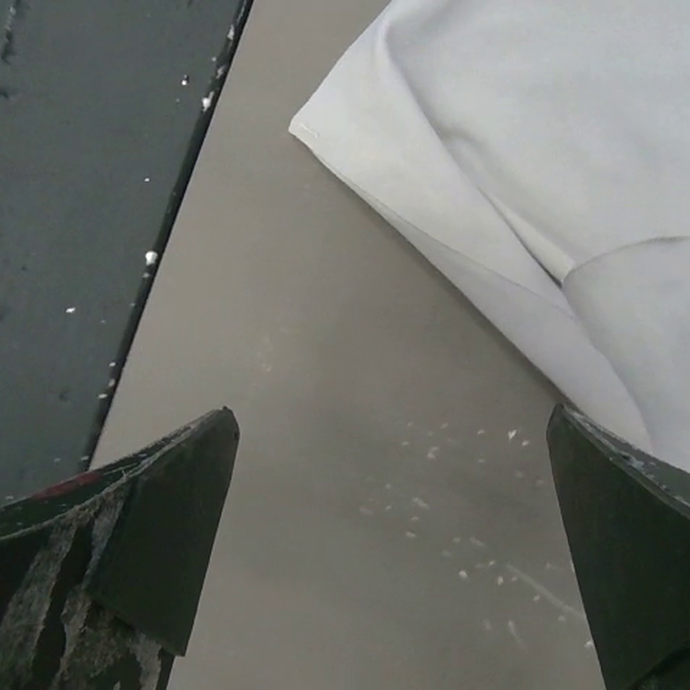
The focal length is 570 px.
Question: What is the depth gap between the gripper fingertips and the white cloth at (541, 140), along the approach direction only (centimeters)? Answer in JSON.
Answer: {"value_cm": 8.7}

Question: What's the horizontal offset of the white cloth at (541, 140) from the tool tip in this view (centimeters)? Answer in JSON. Use signs: + is right.
Answer: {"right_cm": 4.8}

